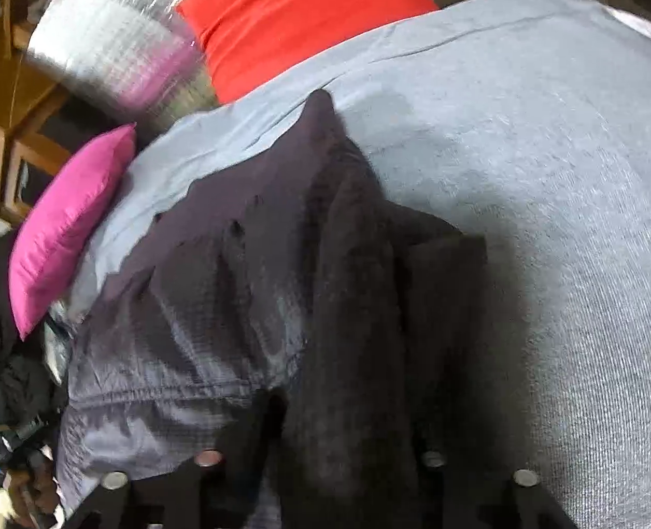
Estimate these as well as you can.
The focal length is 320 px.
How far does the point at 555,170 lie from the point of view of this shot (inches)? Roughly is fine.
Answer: approximately 4 inches
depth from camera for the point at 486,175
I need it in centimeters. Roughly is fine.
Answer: approximately 13 centimeters
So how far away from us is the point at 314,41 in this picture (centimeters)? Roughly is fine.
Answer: approximately 36 centimeters
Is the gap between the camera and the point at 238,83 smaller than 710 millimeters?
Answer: yes
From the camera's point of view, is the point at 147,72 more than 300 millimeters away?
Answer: yes
